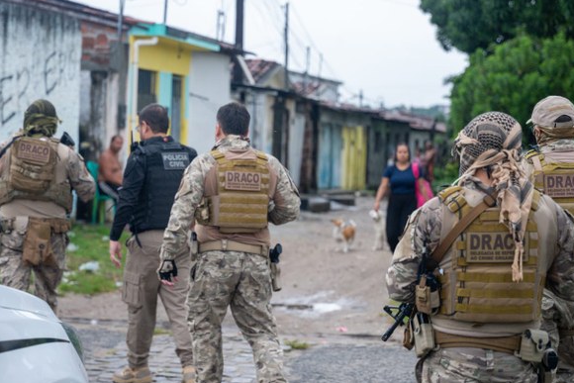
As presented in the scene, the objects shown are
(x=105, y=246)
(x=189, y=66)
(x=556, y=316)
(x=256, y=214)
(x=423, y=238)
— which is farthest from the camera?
(x=189, y=66)

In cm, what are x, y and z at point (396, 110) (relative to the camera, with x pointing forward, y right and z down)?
(6054, 687, -510)

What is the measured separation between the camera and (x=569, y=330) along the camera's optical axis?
200 inches

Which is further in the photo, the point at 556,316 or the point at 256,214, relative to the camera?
the point at 256,214

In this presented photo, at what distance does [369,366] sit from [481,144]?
457cm

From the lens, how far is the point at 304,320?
11531 mm

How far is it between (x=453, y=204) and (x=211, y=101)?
1842 centimetres

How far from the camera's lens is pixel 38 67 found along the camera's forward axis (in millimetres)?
15534

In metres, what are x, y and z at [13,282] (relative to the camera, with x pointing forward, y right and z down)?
(7.13, -2.05, 0.68)

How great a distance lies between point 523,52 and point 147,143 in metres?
12.7

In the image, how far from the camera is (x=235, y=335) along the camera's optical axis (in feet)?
32.3

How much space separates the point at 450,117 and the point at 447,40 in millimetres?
6974

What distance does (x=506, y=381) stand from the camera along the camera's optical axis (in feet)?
12.4

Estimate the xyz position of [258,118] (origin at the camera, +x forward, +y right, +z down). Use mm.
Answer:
(27321, -804, -2084)

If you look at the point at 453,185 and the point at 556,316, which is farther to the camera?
the point at 556,316

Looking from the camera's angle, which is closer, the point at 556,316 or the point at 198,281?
the point at 556,316

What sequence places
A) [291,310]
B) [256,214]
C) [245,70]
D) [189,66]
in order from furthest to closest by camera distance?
[245,70] → [189,66] → [291,310] → [256,214]

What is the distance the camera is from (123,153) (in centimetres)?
1850

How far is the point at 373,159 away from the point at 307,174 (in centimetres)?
937

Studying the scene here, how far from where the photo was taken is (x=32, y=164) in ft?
23.4

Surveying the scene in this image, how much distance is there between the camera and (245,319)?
20.3 feet

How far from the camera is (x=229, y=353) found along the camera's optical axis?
346 inches

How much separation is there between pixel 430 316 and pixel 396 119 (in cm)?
3954
